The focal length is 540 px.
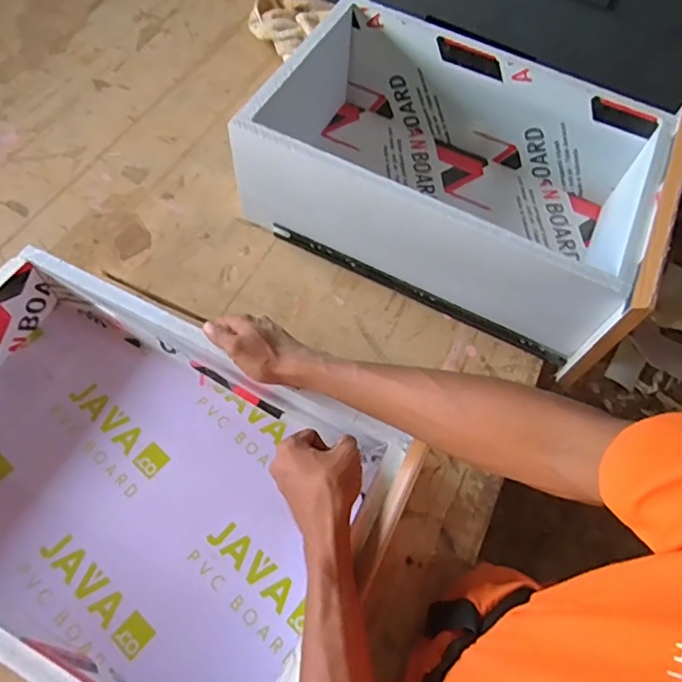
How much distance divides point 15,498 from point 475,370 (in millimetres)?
558

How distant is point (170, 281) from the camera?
2.475ft

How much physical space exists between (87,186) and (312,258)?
1.183 ft

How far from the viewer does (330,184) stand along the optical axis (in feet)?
2.190

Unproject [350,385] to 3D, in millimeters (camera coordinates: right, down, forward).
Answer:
(9, 40, 497)

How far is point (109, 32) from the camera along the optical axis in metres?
1.007

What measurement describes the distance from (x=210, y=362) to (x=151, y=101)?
1.861 ft

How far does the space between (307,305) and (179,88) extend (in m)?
0.502

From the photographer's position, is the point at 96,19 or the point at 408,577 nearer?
the point at 408,577

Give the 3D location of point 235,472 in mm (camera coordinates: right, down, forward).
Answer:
(-118, 147, 623)

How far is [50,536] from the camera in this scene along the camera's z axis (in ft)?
1.925

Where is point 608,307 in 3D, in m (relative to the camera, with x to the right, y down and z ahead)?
(0.301, -0.038, 0.601)

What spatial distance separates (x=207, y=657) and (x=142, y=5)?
3.715 feet

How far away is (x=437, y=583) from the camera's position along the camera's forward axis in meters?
0.601

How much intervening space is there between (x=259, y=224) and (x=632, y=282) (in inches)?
19.94

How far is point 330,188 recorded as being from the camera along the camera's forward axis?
67.3 cm

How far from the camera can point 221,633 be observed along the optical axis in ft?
1.788

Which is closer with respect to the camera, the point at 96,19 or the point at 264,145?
the point at 264,145

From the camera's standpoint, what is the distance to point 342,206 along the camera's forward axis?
27.14 inches

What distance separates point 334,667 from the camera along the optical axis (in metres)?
0.387

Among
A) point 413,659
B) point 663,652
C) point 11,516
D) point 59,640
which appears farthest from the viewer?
point 11,516

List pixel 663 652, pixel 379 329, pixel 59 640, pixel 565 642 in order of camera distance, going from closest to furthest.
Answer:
1. pixel 663 652
2. pixel 565 642
3. pixel 59 640
4. pixel 379 329

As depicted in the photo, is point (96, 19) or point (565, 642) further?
point (96, 19)
